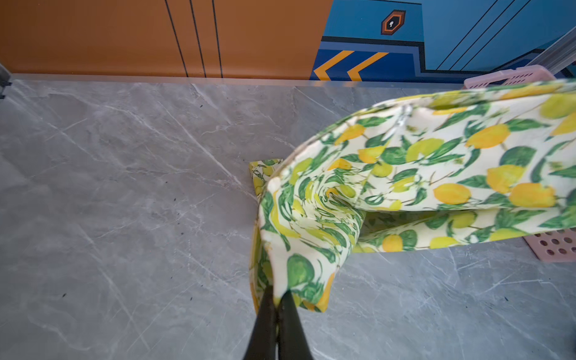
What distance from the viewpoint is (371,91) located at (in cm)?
49.2

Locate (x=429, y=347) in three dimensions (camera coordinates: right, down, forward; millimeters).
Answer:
(196, 219, 301)

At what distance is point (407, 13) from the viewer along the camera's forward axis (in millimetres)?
398

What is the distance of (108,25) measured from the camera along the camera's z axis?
33.2 cm

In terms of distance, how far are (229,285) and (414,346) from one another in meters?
0.27

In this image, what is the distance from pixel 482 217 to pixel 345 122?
0.426 feet

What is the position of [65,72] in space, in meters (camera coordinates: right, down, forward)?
(-0.434, -0.196, 0.384)

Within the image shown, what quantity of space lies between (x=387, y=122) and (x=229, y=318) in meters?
0.28

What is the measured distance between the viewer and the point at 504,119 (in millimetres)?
117

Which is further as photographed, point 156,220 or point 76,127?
point 76,127

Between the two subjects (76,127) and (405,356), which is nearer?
(405,356)

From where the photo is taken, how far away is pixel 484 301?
0.34 m

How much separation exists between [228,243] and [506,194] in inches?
11.64

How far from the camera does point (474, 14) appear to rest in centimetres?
42.1

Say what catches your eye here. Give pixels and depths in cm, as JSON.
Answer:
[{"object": "lemon-print skirt", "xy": [438, 163], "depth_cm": 13.6}]

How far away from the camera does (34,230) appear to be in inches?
10.44

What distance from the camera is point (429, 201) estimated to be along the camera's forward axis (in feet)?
0.50

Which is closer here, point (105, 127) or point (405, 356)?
point (405, 356)
